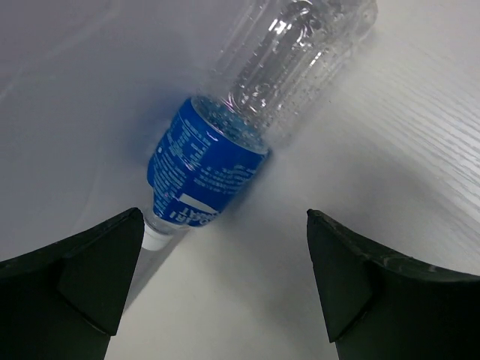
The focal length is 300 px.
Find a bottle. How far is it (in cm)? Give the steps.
Pixel: (287, 46)
Opposite edges: (205, 84), (284, 142)
Apparent size = √((284 − 205)² + (142 − 84)²) = 98 px
Physical size ≈ 6.5 cm
Distance from the camera = focal length × physical size ÷ apparent size = 300 × 6.5 ÷ 98 = 19.9 cm
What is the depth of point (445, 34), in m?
0.150
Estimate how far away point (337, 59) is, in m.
0.179
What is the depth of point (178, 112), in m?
0.177
